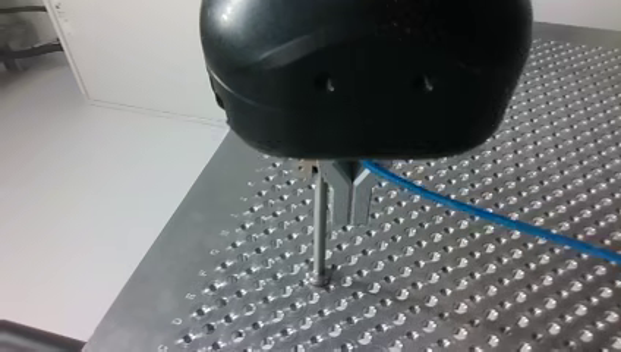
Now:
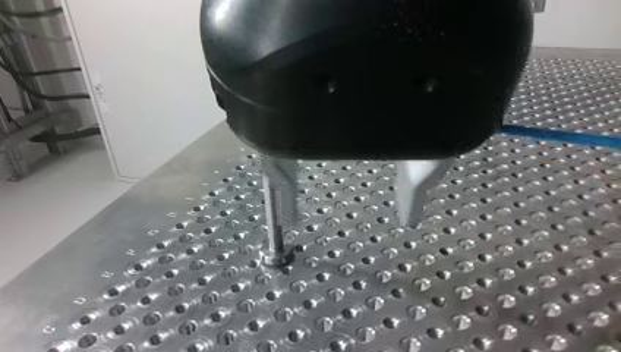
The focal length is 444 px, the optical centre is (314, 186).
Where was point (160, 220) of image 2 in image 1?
[217, 239]
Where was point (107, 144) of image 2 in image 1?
[73, 65]
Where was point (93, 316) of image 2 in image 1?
[192, 334]
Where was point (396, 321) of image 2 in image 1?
[415, 334]
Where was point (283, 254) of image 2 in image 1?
[325, 276]
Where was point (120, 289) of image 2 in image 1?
[205, 309]
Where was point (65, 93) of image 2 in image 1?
[16, 5]
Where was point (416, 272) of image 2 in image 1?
[426, 290]
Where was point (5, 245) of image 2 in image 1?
out of view
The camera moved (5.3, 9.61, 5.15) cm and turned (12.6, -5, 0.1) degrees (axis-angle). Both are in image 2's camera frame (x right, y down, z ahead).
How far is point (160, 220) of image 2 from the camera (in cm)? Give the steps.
In image 1: (217, 239)
Lens distortion: small
With the camera's turn undone = (217, 239) rotated by (-12.6, 5, -0.1) degrees = (253, 341)
Disparity in y = 341 - 220 = 121 px
Pixels from centre = 341 - 186 = 155 px
Depth = (focal length * move down - pixels from centre * move ahead) / disparity = (444 * 9.61 - 155 * 5.15) / 121 = (4266.84 - 798.25) / 121 = 3468.59 / 121 = 28.7 cm
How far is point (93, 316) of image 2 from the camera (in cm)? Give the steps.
In image 1: (192, 334)
Lens distortion: small
With the camera's turn undone = (192, 334) rotated by (-12.6, 5, -0.1) degrees = (223, 449)
Disparity in y = 449 - 316 = 133 px
Pixels from centre = 449 - 186 = 263 px
Depth = (focal length * move down - pixels from centre * move ahead) / disparity = (444 * 9.61 - 263 * 5.15) / 133 = (4266.84 - 1354.45) / 133 = 2912.39 / 133 = 21.9 cm
